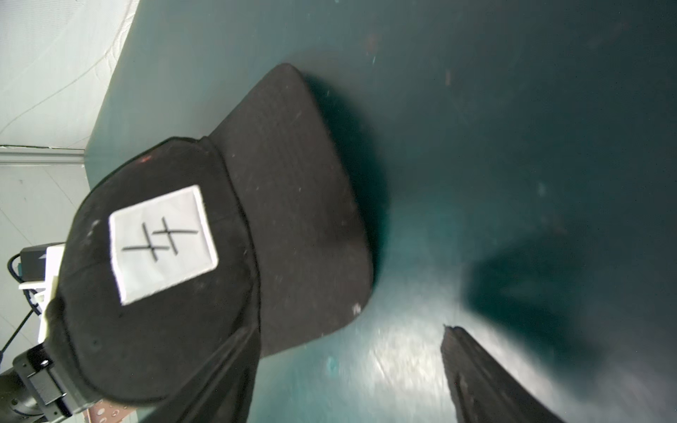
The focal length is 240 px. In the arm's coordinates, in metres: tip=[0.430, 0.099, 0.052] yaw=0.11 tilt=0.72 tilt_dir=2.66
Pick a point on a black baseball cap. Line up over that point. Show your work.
Black baseball cap: pixel (217, 238)
Where the gripper would land: (392, 301)
Error right in the image ≈ -0.098 m
Error up in the image ≈ 0.027 m
Image right, in the arm's axes = (cos(yaw), sin(yaw)) = (cos(0.11), sin(0.11)) = (0.994, 0.110)
Image up, in the arm's axes = (-sin(yaw), cos(yaw)) = (-0.110, 0.994)
Move = error right * image right + error up * image up = -0.098 * (0.994, 0.110) + 0.027 * (-0.110, 0.994) = (-0.100, 0.016) m
Goal = tip + move = (0.430, 0.099) + (-0.100, 0.016) = (0.330, 0.115) m
Distance to move = sqrt((-0.100)^2 + 0.016^2) = 0.101 m
Lined up before moving (within 0.02 m)? 0.101 >= 0.02, so no
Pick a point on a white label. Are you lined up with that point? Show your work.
White label: pixel (163, 250)
Where the gripper would land: (392, 301)
Error right in the image ≈ -0.115 m
Error up in the image ≈ 0.022 m
Image right, in the arm's axes = (cos(yaw), sin(yaw)) = (cos(0.11), sin(0.11)) = (0.994, 0.110)
Image up, in the arm's axes = (-sin(yaw), cos(yaw)) = (-0.110, 0.994)
Move = error right * image right + error up * image up = -0.115 * (0.994, 0.110) + 0.022 * (-0.110, 0.994) = (-0.117, 0.009) m
Goal = tip + move = (0.430, 0.099) + (-0.117, 0.009) = (0.313, 0.108) m
Distance to move = sqrt((-0.117)^2 + 0.009^2) = 0.117 m
Lined up (within 0.02 m)? 0.117 >= 0.02, so no
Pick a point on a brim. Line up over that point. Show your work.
Brim: pixel (273, 143)
Where the gripper would land: (392, 301)
Error right in the image ≈ -0.063 m
Error up in the image ≈ 0.080 m
Image right, in the arm's axes = (cos(yaw), sin(yaw)) = (cos(0.11), sin(0.11)) = (0.994, 0.110)
Image up, in the arm's axes = (-sin(yaw), cos(yaw)) = (-0.110, 0.994)
Move = error right * image right + error up * image up = -0.063 * (0.994, 0.110) + 0.080 * (-0.110, 0.994) = (-0.071, 0.073) m
Goal = tip + move = (0.430, 0.099) + (-0.071, 0.073) = (0.359, 0.172) m
Distance to move = sqrt((-0.071)^2 + 0.073^2) = 0.102 m
Lined up before moving (within 0.02 m)? 0.102 >= 0.02, so no
